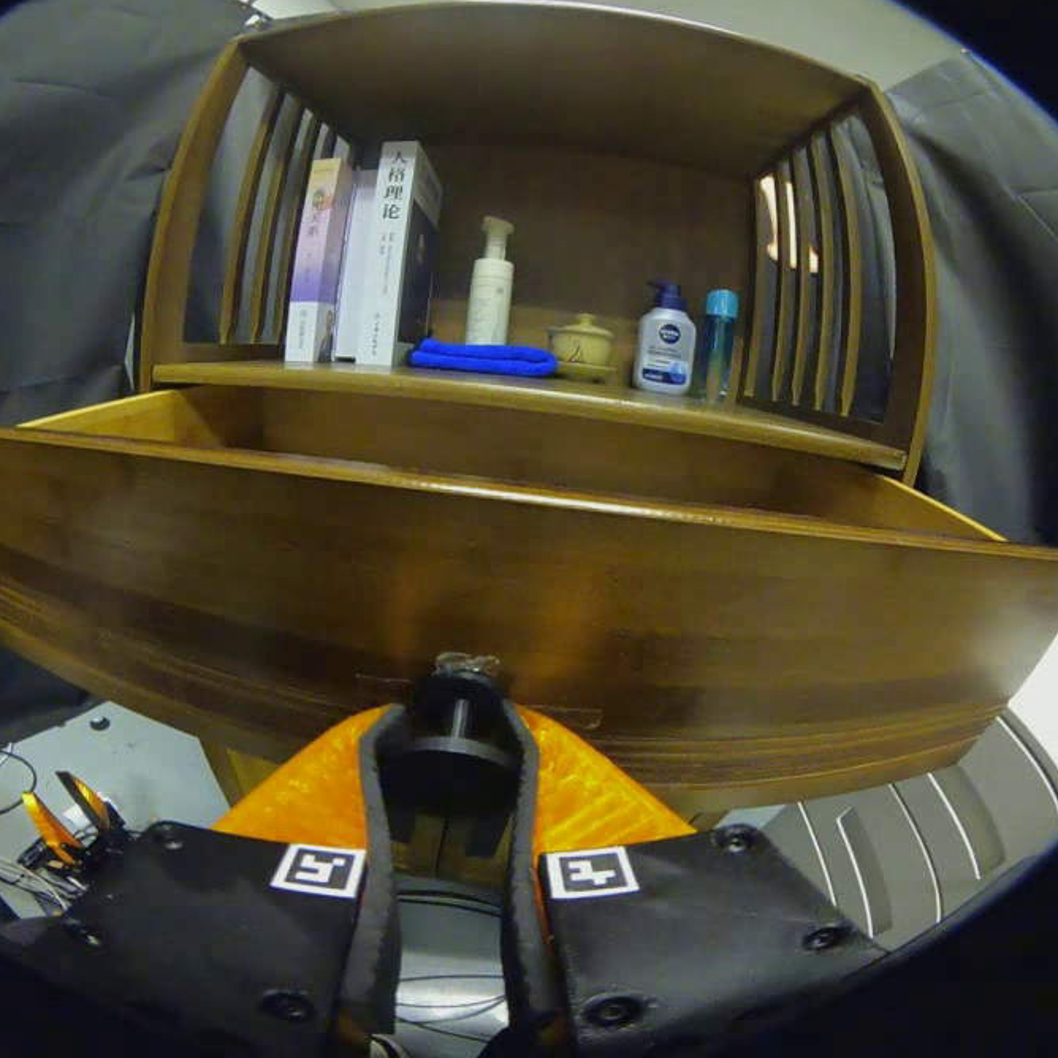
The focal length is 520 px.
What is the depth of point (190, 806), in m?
0.615
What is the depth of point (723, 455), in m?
0.358
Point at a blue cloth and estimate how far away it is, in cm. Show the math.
Position in the image: (477, 358)
Endpoints: (411, 352), (556, 364)
Span in the image = √((556 − 411)² + (364 − 352)²) = 145 px
Real span ≈ 13.6 cm
Depth = focal length × real span ÷ span in the image = 520 × 13.6 ÷ 145 = 48.8 cm
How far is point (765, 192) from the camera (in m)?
0.443
